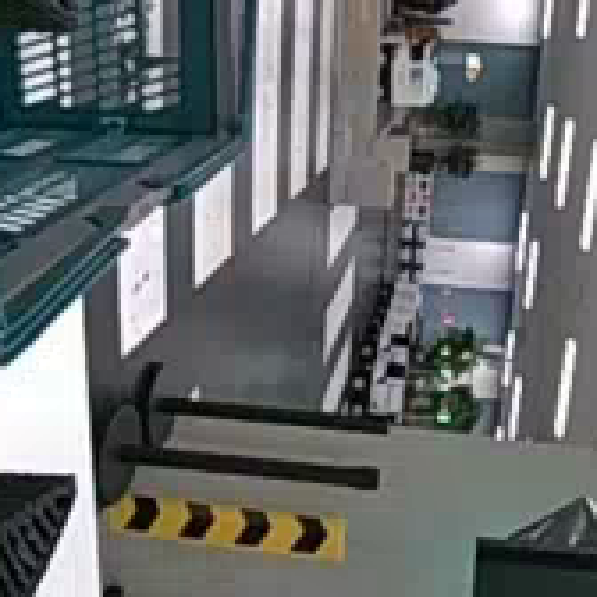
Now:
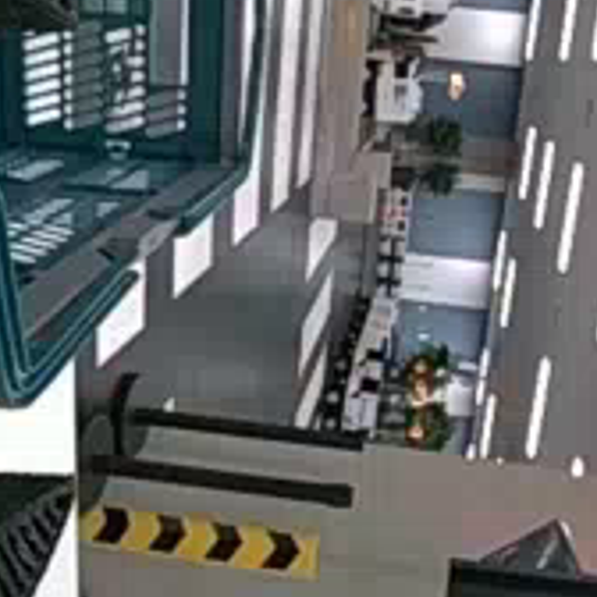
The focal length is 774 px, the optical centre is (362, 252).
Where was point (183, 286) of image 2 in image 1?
[204, 275]
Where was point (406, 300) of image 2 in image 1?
[429, 284]
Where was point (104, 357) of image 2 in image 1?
[128, 347]
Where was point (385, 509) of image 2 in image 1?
[413, 491]
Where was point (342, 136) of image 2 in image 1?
[360, 122]
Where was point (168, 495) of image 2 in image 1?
[197, 482]
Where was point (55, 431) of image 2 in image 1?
[70, 421]
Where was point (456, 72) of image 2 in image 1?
[472, 53]
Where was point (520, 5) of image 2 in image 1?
out of view
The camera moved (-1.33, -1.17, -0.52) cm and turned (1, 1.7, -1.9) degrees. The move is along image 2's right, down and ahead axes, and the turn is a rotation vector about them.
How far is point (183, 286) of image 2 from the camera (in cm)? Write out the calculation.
Match in image 1: (204, 275)
Lens distortion: small
Corrected for the turn = (204, 275) rotated by (-1, -1.7, 1.9) degrees = (179, 283)
Parallax in x = 179 - 183 = -4 px, too small to triangulate
Estimated depth ≈ 337.6 cm
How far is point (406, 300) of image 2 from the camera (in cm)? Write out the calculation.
Match in image 1: (429, 284)
Lens distortion: small
Corrected for the turn = (429, 284) rotated by (-1, -1.7, 1.9) degrees = (405, 299)
Parallax in x = 405 - 406 = -1 px, too small to triangulate
Estimated depth ≈ 1223.8 cm
